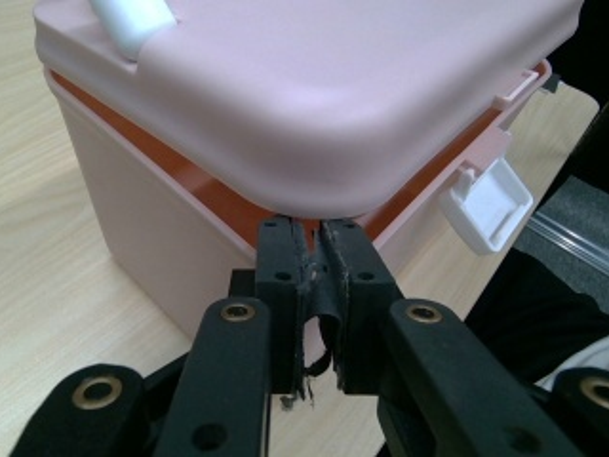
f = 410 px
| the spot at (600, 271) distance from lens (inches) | 47.9 |
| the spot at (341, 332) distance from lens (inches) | 3.2 |
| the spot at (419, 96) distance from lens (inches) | 4.2 |
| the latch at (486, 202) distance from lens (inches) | 7.0 |
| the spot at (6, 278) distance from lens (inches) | 9.0 |
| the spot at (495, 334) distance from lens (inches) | 14.1 |
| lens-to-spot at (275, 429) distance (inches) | 8.1 |
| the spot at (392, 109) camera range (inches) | 3.8 |
